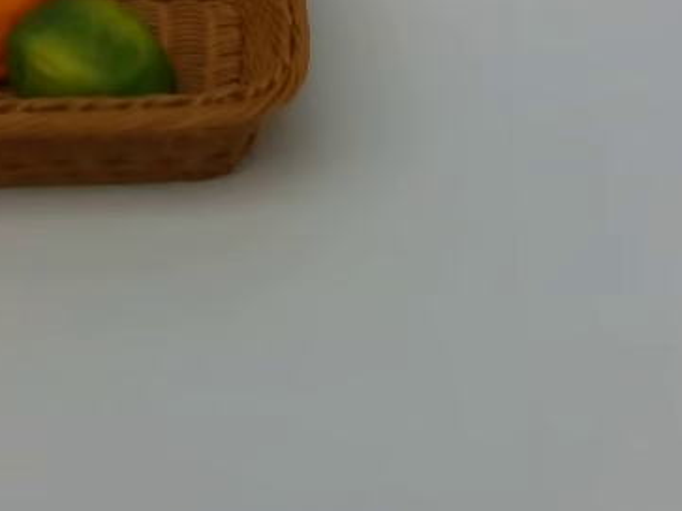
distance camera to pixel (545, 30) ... 62.6 cm
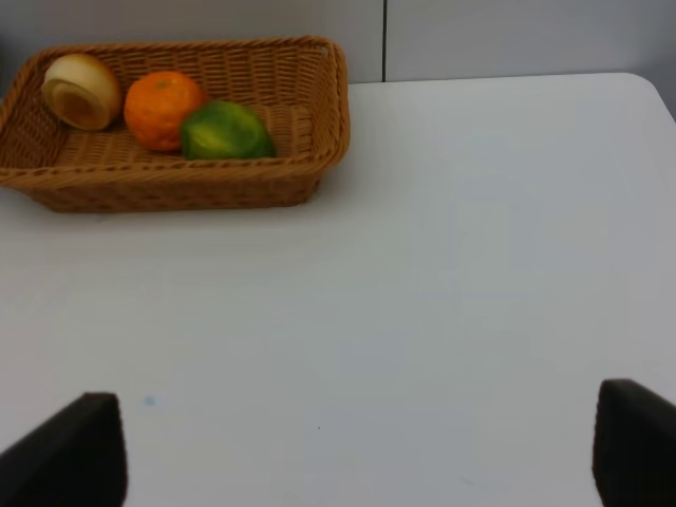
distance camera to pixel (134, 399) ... 42.5 cm
